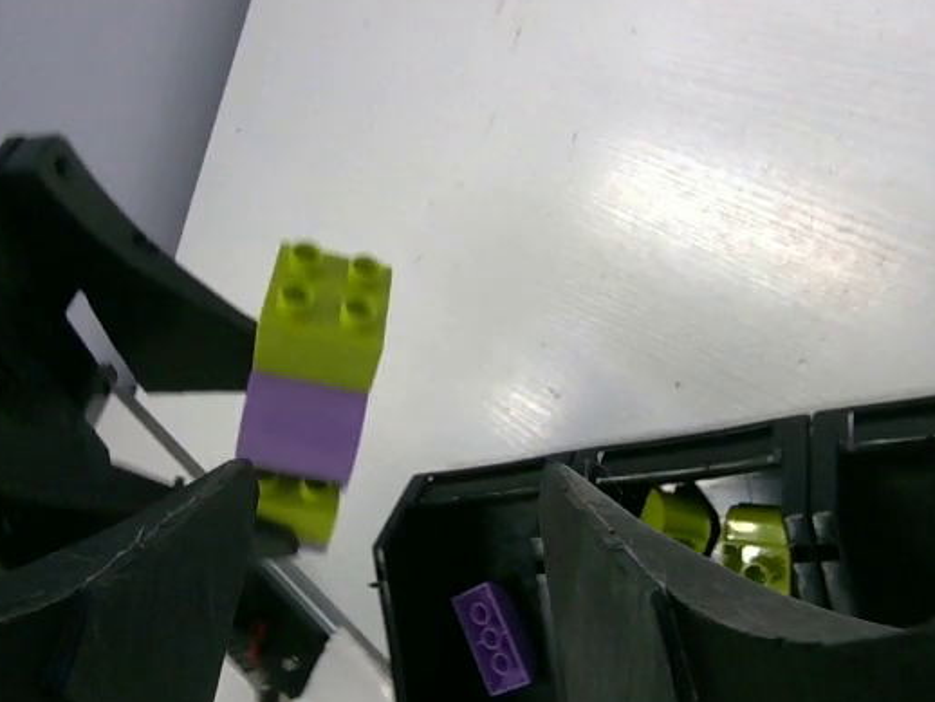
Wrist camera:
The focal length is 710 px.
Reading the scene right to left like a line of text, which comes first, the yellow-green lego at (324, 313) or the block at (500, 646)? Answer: the block
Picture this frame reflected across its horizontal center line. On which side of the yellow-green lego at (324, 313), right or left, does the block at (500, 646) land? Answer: right
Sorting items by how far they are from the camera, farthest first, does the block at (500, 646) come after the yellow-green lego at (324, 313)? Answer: no
